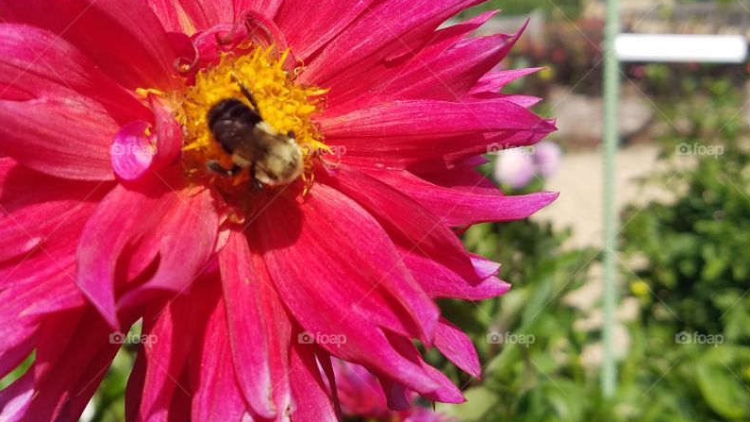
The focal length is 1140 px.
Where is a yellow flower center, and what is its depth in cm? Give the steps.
Location: (269, 106)
Endpoints: (184, 151), (317, 86)
Size in pixels = √((317 - 184)² + (151 - 86)²) = 148 px
Real size ≈ 3.0 cm
Distance from the camera = focal length × real size / size in pixels = 1140 × 3.0 / 148 = 23.1 cm
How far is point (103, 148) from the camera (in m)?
0.207
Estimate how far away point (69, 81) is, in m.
0.209
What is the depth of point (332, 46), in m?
0.235
